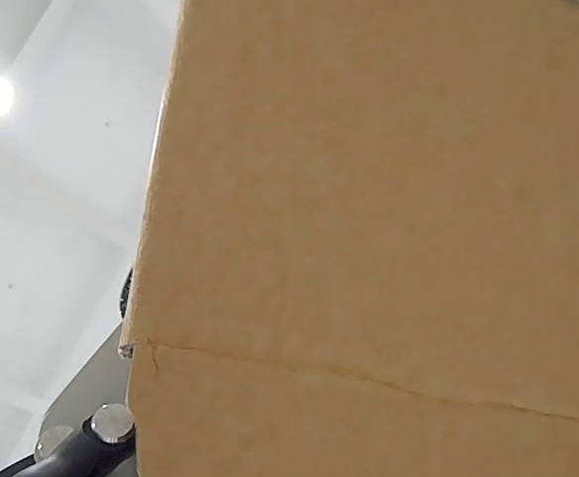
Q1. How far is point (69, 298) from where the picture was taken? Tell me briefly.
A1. 3.48 m, roughly.

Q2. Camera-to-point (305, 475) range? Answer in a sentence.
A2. Point (305, 475) sits about 0.06 m away.

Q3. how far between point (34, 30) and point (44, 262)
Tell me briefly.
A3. roughly 1.58 m

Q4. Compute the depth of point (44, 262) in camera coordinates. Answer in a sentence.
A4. That's 3.26 m.

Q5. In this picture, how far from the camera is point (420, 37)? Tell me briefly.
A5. 0.09 m from the camera.

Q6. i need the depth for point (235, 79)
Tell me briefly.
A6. Estimated at 0.07 m.

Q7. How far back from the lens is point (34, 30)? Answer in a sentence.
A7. Its depth is about 2.82 m.

